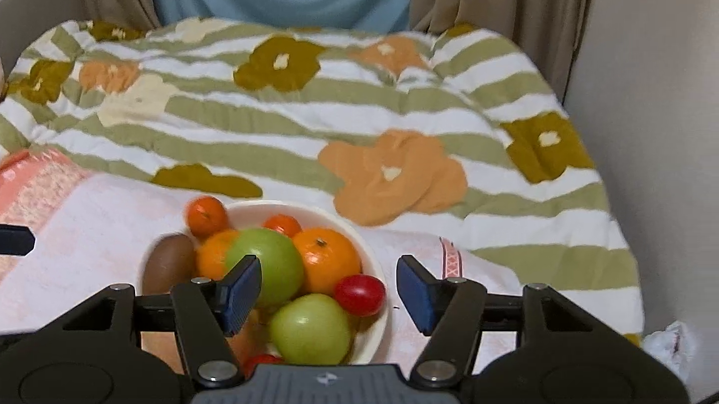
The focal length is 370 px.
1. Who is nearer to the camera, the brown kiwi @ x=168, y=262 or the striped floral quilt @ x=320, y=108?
brown kiwi
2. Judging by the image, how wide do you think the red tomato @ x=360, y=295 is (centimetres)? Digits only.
3.1
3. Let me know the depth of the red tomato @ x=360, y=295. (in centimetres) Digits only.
24.0
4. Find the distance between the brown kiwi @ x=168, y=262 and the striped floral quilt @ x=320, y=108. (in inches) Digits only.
24.1
